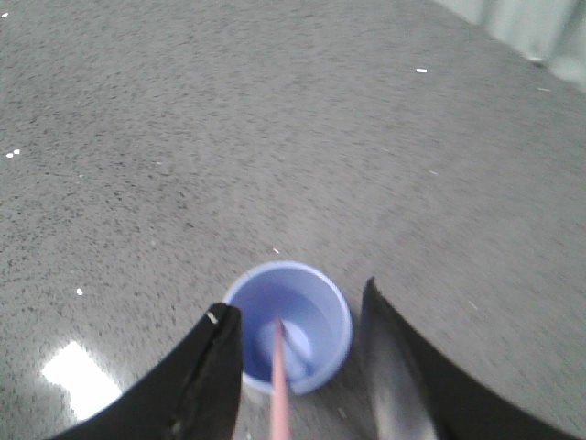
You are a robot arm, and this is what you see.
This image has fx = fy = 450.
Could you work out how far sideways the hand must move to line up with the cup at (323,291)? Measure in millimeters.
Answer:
right 17 mm
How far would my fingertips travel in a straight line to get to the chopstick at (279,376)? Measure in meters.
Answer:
about 0.124 m
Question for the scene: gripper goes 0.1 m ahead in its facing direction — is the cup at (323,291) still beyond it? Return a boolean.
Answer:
true
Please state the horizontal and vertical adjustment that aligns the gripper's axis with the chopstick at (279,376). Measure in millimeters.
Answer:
left 9 mm; down 88 mm
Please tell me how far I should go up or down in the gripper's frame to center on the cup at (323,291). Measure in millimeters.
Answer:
down 80 mm
